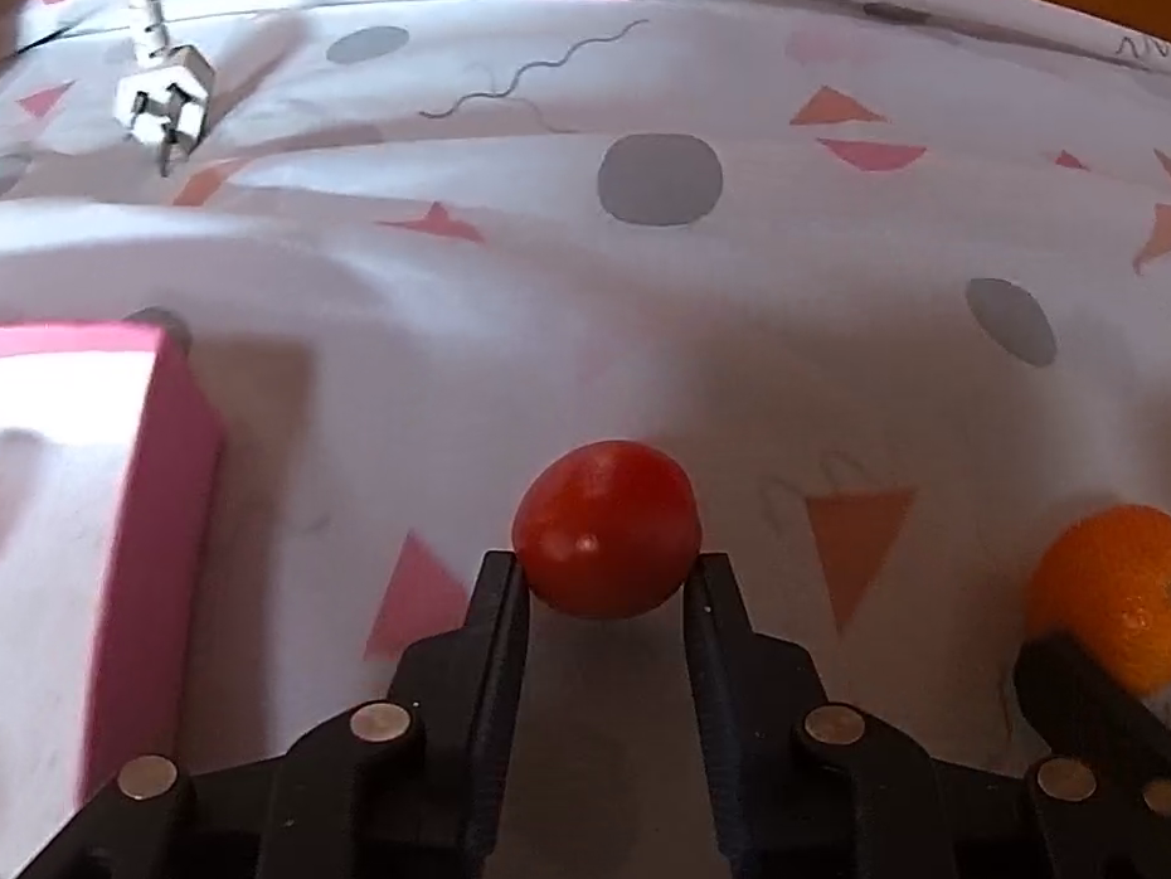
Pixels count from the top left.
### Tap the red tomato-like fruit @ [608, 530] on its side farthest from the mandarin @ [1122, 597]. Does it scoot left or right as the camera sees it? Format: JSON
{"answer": "right"}

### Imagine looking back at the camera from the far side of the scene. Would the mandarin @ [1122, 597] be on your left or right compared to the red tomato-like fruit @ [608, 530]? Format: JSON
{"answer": "left"}

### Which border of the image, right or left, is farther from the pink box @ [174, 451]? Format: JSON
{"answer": "right"}

